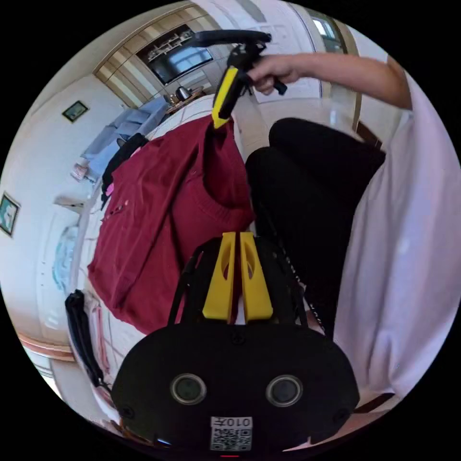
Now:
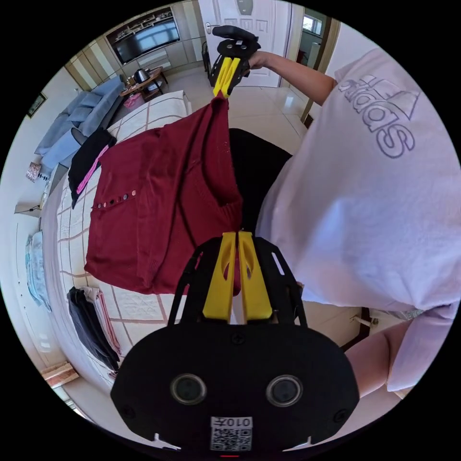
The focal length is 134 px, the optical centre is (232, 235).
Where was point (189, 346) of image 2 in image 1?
on the gripper
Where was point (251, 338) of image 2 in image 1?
on the gripper
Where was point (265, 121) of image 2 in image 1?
hidden
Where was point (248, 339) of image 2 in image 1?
on the gripper
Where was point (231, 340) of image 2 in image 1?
on the gripper
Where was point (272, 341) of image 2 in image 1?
on the gripper
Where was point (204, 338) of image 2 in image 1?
on the gripper
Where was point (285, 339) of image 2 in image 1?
on the gripper
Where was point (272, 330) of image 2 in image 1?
on the gripper
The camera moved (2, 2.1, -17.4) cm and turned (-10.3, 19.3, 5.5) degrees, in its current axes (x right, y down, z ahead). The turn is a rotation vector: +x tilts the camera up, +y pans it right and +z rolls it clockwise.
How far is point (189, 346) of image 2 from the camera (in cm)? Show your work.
In image 1: it moves with the camera, so can't triangulate
Estimated depth ≈ 4.2 cm
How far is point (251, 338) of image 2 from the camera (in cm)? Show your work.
In image 1: it moves with the camera, so can't triangulate
Estimated depth ≈ 4.6 cm
